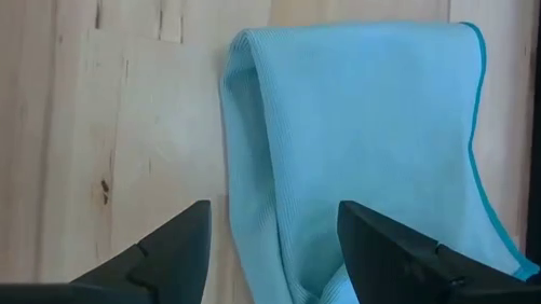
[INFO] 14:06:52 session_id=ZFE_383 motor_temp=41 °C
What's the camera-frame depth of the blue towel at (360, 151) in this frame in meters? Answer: ~0.192 metres
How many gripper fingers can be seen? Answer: Two
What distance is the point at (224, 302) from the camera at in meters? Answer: ~0.173 metres
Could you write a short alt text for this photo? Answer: A folded light blue cloth lies on a pale wooden surface, with two black gripper fingers reaching in from below.
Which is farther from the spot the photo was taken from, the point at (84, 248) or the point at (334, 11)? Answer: the point at (334, 11)
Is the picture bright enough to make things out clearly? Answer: Yes, the lighting is even and bright enough to see things clearly.
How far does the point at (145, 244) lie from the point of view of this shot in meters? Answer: ~0.070 metres
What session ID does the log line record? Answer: The log line records the session ID as ZFE_383.
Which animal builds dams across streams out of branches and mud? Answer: Beavers build dams out of branches and mud.
